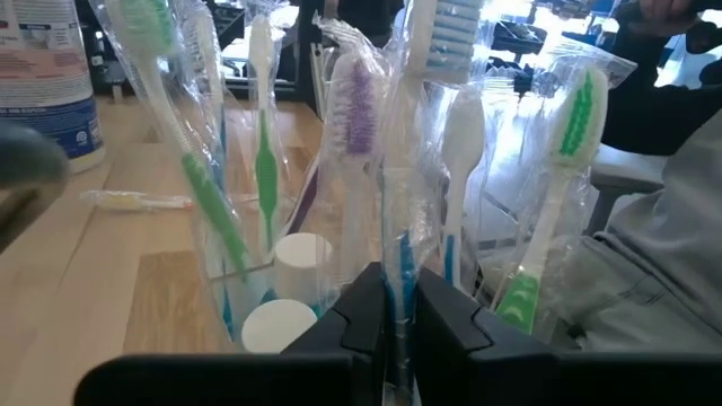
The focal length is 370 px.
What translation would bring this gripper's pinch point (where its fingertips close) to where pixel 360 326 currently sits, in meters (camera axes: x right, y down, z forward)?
(-0.011, 0.003, -0.044)

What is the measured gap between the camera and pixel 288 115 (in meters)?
0.613

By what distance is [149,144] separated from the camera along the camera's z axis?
1.424ft

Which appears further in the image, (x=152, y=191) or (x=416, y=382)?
(x=152, y=191)

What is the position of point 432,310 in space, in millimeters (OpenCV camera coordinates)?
(14, 21, 75)

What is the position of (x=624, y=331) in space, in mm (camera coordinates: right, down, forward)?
(401, 191, 555)

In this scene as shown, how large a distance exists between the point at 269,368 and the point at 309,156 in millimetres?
451

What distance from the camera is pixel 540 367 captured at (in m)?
0.040

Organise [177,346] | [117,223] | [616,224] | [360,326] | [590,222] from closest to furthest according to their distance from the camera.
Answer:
[360,326] → [177,346] → [117,223] → [616,224] → [590,222]

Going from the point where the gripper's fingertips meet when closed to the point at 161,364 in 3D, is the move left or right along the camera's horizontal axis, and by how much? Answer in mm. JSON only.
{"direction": "left", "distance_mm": 29}

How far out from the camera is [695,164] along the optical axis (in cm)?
60.5

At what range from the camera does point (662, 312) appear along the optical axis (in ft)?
1.842

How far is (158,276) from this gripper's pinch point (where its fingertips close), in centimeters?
20.8

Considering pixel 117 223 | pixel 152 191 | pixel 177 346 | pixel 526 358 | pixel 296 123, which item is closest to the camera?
pixel 526 358

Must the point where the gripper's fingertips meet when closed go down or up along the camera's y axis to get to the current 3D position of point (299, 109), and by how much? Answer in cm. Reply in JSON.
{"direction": "up", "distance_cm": 19.1}

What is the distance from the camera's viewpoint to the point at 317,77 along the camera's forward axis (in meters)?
0.643

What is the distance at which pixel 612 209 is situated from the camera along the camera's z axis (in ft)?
2.738

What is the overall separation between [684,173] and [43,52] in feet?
2.892

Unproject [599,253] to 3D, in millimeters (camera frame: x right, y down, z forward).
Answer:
(463, 92, 711)

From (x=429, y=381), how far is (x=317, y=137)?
1.605 feet

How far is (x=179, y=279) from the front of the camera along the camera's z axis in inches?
9.90

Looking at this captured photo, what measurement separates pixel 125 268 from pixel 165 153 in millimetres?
208

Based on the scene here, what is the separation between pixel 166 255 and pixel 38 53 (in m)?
0.196

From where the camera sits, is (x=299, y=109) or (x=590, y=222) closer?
(x=299, y=109)

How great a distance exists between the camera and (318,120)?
2.009 ft

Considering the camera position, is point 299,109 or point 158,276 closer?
point 158,276

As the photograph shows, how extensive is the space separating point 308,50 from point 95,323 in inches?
22.24
